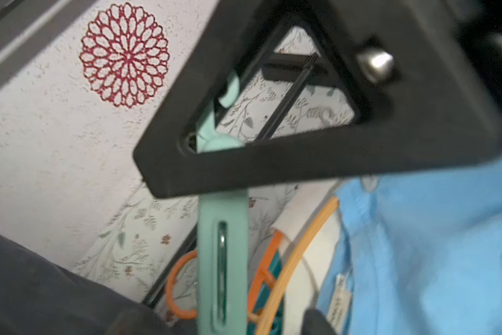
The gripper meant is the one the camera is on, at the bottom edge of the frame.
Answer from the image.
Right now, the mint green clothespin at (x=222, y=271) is 2.2 cm from the gripper tips.
